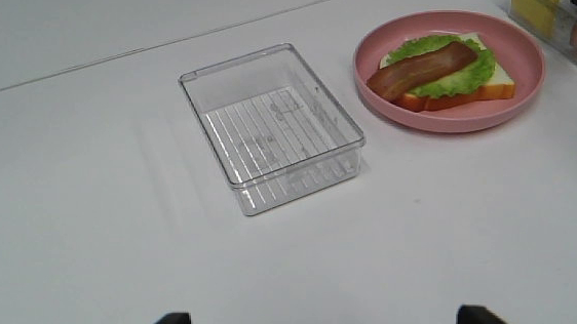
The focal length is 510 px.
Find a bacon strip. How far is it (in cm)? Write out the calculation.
Pixel: (412, 72)
Endpoints: (373, 90), (467, 47)
Size in pixels = √((467 - 373)² + (90 - 47)²) = 103 px
True size ≈ 11.8 cm
Distance = focal length × true size / size in pixels = 510 × 11.8 / 103 = 58.4 cm
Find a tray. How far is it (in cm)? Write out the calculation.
Pixel: (284, 140)
Endpoints: (215, 151), (331, 95)
Size in pixels = √((331 - 215)² + (151 - 95)²) = 129 px
True size ≈ 13.7 cm
Distance = focal length × true size / size in pixels = 510 × 13.7 / 129 = 54.2 cm
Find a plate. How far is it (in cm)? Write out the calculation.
Pixel: (517, 51)
Endpoints: (354, 72), (544, 72)
Size in pixels = 544 - 354 = 190 px
True size ≈ 20.4 cm
Distance = focal length × true size / size in pixels = 510 × 20.4 / 190 = 54.8 cm
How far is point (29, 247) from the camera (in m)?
0.466
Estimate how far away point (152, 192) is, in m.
0.503
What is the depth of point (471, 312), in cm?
11.2
